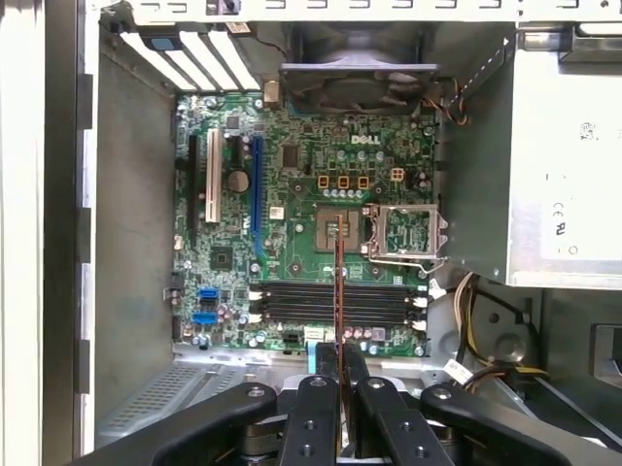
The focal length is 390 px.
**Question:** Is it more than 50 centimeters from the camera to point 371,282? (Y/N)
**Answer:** N

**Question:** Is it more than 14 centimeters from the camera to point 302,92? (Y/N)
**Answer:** Y

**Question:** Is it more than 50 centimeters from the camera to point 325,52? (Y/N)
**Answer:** N

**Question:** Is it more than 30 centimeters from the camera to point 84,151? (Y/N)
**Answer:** N

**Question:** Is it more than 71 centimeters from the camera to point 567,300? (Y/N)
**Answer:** N

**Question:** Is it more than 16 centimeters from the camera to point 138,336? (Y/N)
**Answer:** Y

